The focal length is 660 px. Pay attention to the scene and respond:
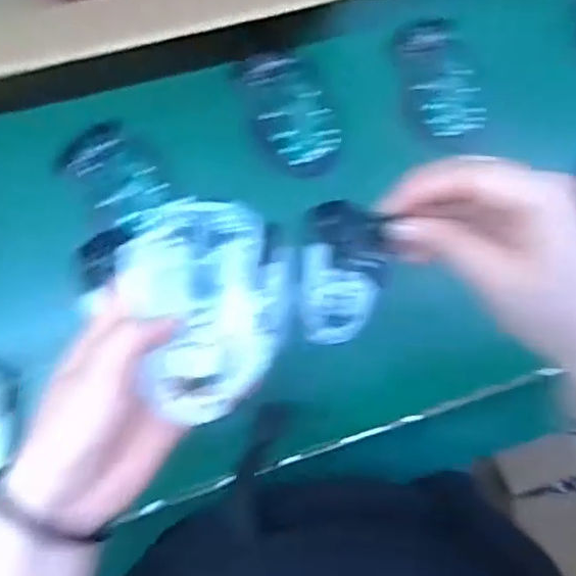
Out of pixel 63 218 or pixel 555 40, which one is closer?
pixel 63 218

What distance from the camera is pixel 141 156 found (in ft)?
1.78

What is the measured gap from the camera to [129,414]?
0.33 metres

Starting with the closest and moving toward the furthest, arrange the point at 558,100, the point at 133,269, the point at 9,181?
the point at 133,269
the point at 9,181
the point at 558,100

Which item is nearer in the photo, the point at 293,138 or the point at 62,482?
the point at 62,482

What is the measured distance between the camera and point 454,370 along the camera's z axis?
585 mm

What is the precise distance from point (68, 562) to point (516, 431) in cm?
36.8

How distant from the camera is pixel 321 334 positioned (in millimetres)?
543

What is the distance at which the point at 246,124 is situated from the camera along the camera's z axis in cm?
55.5

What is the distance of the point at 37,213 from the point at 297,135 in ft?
0.72

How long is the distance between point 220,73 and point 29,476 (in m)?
0.37

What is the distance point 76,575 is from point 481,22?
535 millimetres

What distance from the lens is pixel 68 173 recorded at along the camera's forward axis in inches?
21.00

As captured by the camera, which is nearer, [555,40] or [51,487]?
[51,487]

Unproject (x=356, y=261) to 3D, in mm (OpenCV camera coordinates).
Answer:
(56, -21, 535)

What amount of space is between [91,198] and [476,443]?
377 millimetres

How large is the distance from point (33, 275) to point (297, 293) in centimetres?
21.0

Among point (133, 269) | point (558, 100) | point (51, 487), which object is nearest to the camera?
point (51, 487)

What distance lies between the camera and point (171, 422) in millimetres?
341

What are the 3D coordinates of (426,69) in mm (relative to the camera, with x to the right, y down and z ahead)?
(123, -194, 579)

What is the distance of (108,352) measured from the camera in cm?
32.6

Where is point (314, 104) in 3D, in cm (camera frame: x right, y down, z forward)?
(2.2, -15.6, 55.9)

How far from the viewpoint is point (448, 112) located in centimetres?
57.7
